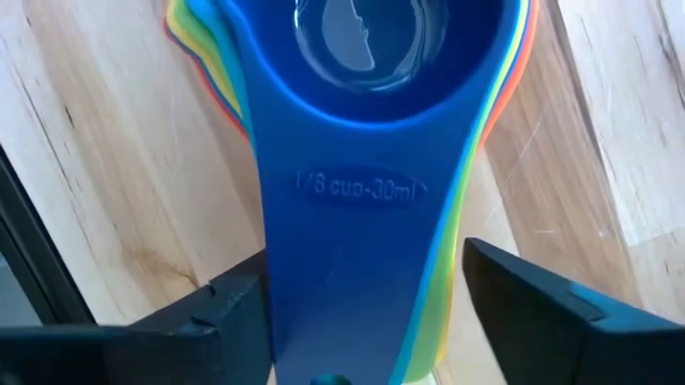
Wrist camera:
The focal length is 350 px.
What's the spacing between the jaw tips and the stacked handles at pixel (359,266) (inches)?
About 1.3 in straight-line.
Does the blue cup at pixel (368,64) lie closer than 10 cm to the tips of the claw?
Yes
